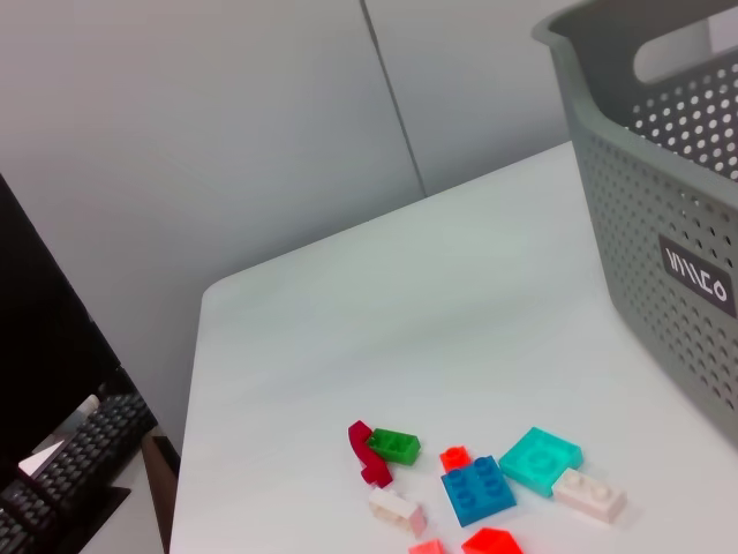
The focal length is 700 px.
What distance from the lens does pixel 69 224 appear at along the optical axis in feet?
2.39

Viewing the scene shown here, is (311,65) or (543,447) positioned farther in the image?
(311,65)

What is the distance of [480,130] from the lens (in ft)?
2.46

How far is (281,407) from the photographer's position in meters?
0.52

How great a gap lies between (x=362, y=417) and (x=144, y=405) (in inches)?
22.14

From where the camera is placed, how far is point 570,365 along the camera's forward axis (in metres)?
0.45

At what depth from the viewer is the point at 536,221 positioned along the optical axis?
2.065 ft

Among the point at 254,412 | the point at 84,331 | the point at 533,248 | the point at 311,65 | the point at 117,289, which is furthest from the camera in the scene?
the point at 84,331

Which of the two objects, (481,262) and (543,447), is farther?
(481,262)

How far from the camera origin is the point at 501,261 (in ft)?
1.94

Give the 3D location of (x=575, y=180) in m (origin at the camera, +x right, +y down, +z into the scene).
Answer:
(0.191, -0.095, 0.672)

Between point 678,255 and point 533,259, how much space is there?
253 mm

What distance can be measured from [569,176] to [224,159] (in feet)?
1.14

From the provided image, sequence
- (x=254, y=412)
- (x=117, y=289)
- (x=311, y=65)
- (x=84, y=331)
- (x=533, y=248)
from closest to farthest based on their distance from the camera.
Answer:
(x=254, y=412) < (x=533, y=248) < (x=311, y=65) < (x=117, y=289) < (x=84, y=331)

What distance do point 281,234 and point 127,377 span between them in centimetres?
38.7

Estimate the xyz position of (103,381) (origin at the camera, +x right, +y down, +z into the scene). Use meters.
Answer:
(-0.359, 0.133, 0.927)

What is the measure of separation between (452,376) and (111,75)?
43.9 cm

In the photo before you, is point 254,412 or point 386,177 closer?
point 254,412

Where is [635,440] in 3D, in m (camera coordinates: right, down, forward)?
(0.140, 0.086, 0.379)

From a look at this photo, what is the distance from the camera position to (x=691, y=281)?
31.9 cm

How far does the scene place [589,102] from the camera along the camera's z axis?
356mm

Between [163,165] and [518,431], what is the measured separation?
471 millimetres

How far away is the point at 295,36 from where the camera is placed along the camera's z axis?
2.210 feet
